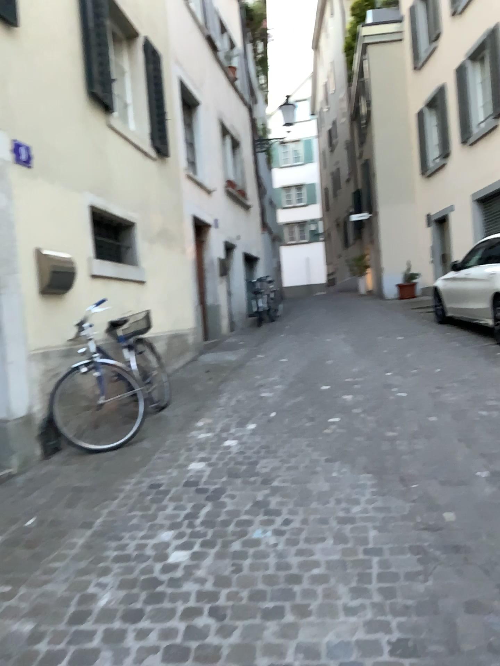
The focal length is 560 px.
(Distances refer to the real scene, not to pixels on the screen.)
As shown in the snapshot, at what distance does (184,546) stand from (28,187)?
2737mm

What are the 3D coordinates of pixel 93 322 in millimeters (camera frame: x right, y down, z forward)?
(-1229, -25, 4422)

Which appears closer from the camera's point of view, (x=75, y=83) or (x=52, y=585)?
(x=52, y=585)

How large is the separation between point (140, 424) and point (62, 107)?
2.61 metres

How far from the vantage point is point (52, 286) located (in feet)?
13.4

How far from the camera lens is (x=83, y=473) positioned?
11.7ft

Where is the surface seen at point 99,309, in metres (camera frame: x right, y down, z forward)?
(-1.22, -0.13, 4.54)

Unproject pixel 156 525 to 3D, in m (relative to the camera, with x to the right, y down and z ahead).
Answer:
(-0.47, 1.01, 2.81)

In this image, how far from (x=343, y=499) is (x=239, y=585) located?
889 millimetres

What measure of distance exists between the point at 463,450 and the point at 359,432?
0.75 metres

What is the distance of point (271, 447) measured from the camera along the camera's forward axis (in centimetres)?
382

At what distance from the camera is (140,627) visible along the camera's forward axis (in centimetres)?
204

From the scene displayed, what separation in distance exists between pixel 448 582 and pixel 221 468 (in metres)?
1.64

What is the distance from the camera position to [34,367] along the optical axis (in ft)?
12.8

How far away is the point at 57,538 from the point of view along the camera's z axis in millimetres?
2764

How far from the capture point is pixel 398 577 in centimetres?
221

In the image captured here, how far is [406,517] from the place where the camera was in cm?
269

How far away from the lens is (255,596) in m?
2.16

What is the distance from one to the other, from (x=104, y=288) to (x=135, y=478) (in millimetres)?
2072
